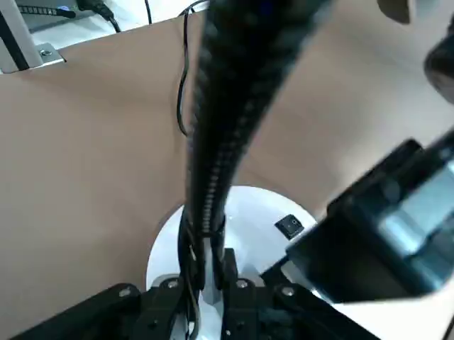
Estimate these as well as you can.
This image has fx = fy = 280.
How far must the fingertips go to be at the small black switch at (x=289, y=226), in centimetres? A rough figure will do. 9cm
